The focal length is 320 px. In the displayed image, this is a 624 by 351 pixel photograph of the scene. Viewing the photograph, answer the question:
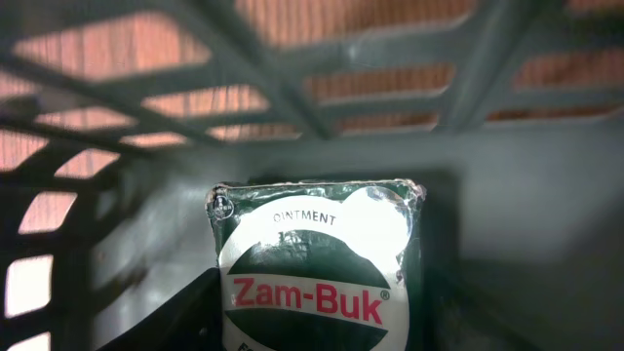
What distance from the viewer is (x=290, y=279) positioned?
85mm

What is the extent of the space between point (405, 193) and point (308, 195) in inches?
1.00

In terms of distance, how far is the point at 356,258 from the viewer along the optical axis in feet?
0.270

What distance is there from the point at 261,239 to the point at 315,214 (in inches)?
0.66

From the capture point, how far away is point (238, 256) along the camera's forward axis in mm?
89

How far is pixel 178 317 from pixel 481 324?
0.064 metres

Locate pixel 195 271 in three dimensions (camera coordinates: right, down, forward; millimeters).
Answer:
(-46, 37, 122)

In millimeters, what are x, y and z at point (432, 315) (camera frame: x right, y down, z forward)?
(26, 30, 68)

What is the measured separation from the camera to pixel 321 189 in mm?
86

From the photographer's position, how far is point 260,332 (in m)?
0.085

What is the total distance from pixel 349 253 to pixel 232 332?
3.9 cm

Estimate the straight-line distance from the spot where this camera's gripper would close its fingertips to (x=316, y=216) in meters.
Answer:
0.025

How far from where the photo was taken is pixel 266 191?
0.089m

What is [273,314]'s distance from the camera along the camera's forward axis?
85 mm

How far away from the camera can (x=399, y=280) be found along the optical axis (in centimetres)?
8.0

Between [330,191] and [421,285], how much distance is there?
34 millimetres

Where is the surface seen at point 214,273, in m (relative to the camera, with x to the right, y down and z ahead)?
(-0.029, 0.028, 0.090)

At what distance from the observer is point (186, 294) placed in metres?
0.078

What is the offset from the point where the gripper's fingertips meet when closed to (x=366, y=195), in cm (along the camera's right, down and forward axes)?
(1.5, -2.9, -1.2)
